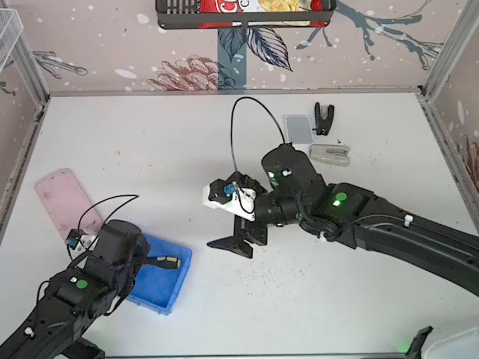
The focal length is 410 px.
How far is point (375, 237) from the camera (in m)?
0.533
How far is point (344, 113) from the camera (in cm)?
119.3
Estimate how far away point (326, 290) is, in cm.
87.0
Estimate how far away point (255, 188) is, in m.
0.709
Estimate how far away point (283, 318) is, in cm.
83.8
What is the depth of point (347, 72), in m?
1.227
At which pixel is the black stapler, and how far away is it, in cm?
(322, 125), 112.2 cm
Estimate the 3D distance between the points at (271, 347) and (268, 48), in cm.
76.0
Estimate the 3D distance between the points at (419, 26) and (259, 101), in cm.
76.0
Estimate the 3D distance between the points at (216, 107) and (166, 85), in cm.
16.8
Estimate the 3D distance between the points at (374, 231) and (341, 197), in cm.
7.0
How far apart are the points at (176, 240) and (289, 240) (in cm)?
25.5
